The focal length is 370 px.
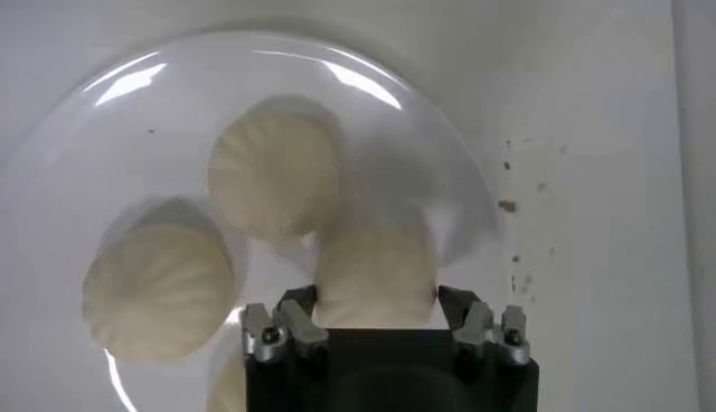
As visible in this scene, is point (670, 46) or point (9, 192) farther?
point (670, 46)

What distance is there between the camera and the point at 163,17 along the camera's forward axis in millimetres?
241

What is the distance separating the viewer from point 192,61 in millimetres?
231

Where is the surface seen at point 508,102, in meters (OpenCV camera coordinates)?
(0.109, -0.080, 0.275)

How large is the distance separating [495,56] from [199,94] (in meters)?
0.210

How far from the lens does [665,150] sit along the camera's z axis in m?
0.294

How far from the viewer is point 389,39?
0.263 meters

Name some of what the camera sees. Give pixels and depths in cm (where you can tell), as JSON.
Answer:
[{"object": "plate", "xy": [67, 168], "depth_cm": 22.1}, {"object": "baozi", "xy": [375, 274]}]

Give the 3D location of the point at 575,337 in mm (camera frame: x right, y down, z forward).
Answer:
(160, 95, 276)

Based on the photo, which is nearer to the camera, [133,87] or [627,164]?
[133,87]

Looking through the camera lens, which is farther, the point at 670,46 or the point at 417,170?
the point at 670,46

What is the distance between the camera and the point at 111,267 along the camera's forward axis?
8.15 inches

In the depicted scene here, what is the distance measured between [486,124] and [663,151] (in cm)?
15.3

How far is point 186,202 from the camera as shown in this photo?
235mm

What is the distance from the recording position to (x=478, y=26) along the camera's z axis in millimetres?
273

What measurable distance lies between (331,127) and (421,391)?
0.170 metres

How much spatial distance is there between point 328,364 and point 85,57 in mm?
243

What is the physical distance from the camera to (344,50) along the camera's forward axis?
0.241 metres
